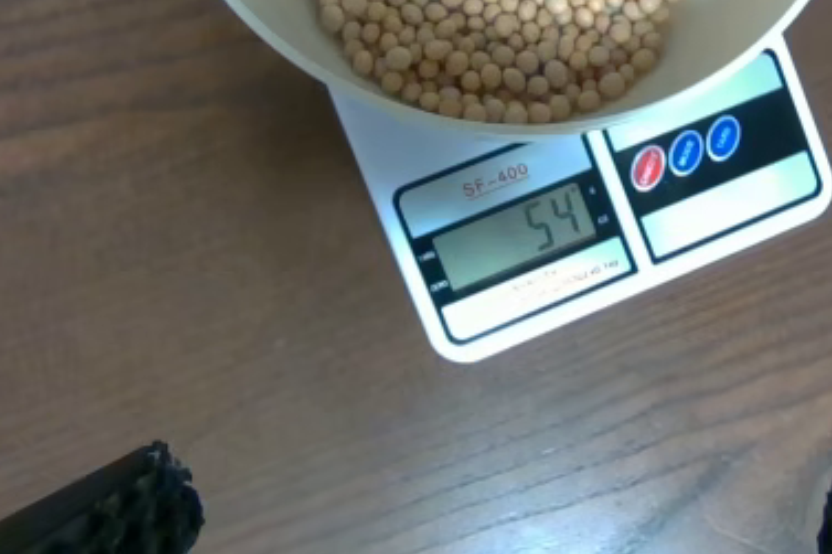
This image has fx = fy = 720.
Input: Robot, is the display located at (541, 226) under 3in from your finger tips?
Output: No
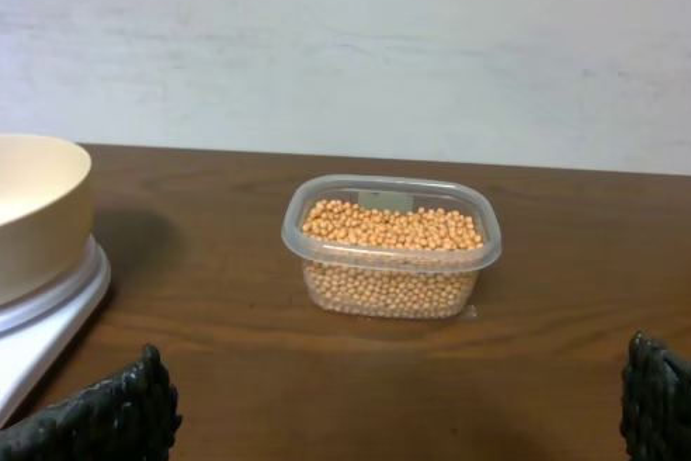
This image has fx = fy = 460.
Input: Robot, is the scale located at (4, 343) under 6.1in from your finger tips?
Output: No
